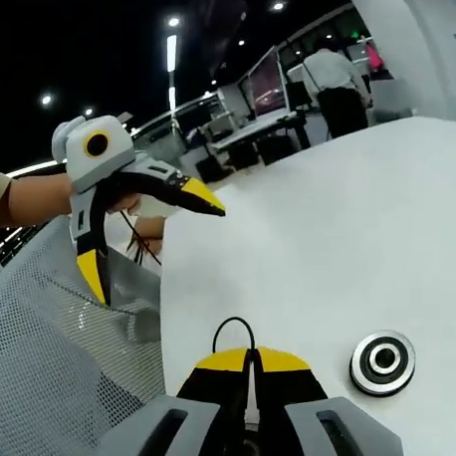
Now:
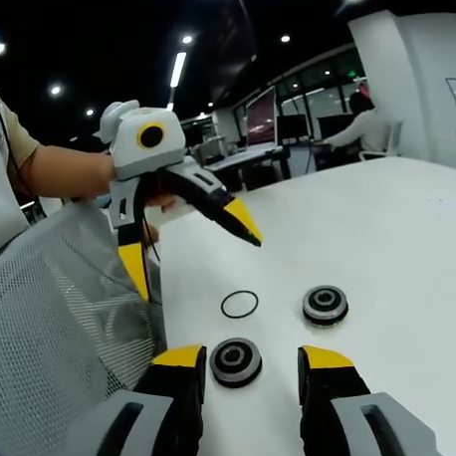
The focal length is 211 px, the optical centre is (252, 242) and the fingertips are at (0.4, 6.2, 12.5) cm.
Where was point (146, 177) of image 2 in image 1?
[102, 184]
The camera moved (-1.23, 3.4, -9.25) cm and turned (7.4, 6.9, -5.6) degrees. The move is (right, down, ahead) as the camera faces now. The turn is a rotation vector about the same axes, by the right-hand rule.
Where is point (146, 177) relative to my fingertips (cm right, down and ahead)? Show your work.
Same point in image 1: (102, 184)
Lens distortion: too large to triangulate
Depth by eye ≈ 20.0 cm
Right of the camera ≈ -11.5 cm
Down from the camera ≈ -7.0 cm
Offset = (right, down, depth) − fingertips = (-11.5, -7.0, 20.0) − (0.4, 6.2, 12.5) = (-11.9, -13.2, 7.5) cm
Between the fingers? no
